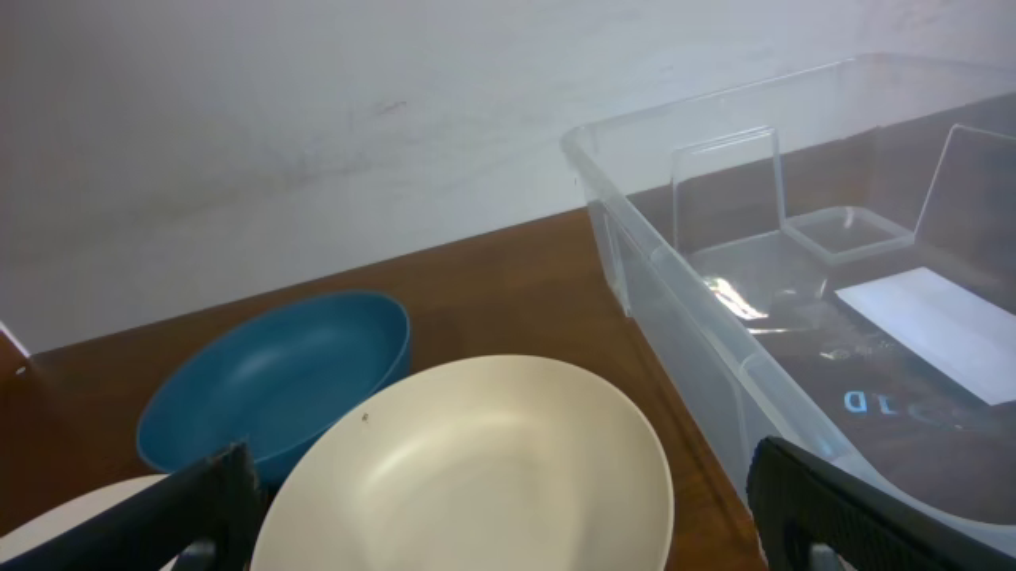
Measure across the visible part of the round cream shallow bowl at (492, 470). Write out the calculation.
Real size ≈ 19.5 cm
Edge pixels: (299, 463), (665, 463)
Size in pixels = 665 - 299 = 366 px
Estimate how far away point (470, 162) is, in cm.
58.2
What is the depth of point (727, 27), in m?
0.554
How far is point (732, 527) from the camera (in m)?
0.255
